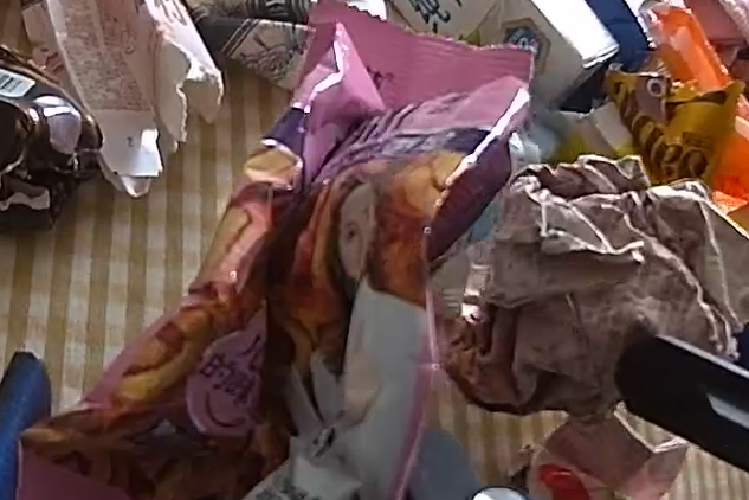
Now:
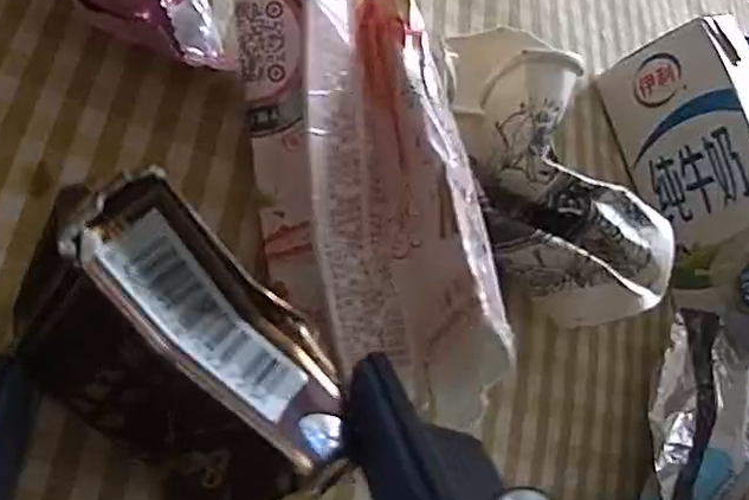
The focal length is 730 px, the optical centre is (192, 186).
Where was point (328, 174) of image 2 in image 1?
[61, 4]
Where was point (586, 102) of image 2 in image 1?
out of view
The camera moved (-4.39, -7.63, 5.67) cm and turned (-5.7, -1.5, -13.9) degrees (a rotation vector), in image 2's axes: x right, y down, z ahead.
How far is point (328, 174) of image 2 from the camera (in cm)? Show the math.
In image 1: (61, 4)
Lens distortion: small
Corrected for the turn = (61, 4) rotated by (5.7, 1.5, 13.9) degrees = (134, -99)
Disparity in y = -99 - 174 = -273 px
Pixels from centre = -99 - 186 = -285 px
Depth = (focal length * move down - pixels from centre * move ahead) / disparity = (730 * (-7.63) - (-285) * 5.67) / (-273) = (-5569.9 - (-1615.95)) / (-273) = -3953.95 / (-273) = 14.5 cm
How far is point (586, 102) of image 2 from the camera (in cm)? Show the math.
In image 1: out of view, so can't triangulate
Depth ≈ 22.7 cm
